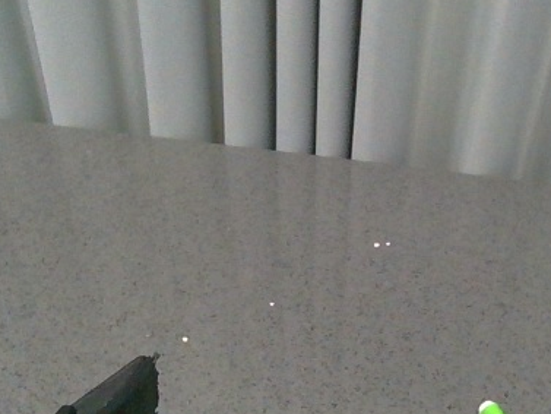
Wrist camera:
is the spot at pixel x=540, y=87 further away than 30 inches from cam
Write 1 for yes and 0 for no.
0
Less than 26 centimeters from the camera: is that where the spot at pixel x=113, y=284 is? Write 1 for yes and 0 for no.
0
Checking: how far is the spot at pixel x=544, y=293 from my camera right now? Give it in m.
In camera coordinates, the spot at pixel x=544, y=293 has a depth of 0.480 meters.
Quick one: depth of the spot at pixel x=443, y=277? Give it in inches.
The depth of the spot at pixel x=443, y=277 is 19.9 inches.
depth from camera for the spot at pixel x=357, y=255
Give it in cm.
The spot at pixel x=357, y=255 appears at a camera distance of 54.1 centimeters.
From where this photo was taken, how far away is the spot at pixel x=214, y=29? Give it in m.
The camera is separated from the spot at pixel x=214, y=29 by 0.744 meters.
